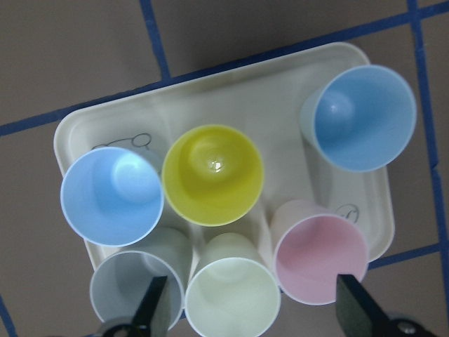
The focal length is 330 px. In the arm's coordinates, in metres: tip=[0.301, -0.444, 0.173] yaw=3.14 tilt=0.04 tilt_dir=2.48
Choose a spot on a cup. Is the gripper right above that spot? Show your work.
Cup: at (359, 119)
Spot straight below the gripper: (234, 202)
Offset right in the picture ≈ 0.114 m
Offset up in the picture ≈ 0.080 m
Picture right, in the arm's axes = (cos(yaw), sin(yaw)) = (cos(3.14), sin(3.14)) = (-1.000, 0.002)
Picture up, in the arm's axes = (-sin(yaw), cos(yaw)) = (-0.002, -1.000)
Move = offset right × picture right + offset up × picture up = 0.114 × (-1.000, 0.002) + 0.080 × (-0.002, -1.000) = (-0.114, -0.080) m
Target = tip + move = (0.301, -0.444) + (-0.114, -0.080) = (0.187, -0.524) m
Length of the move = √((-0.114)² + (-0.080)²) = 0.139 m
Lined up (within 0.02 m)? 0.139 ≥ 0.02, so no
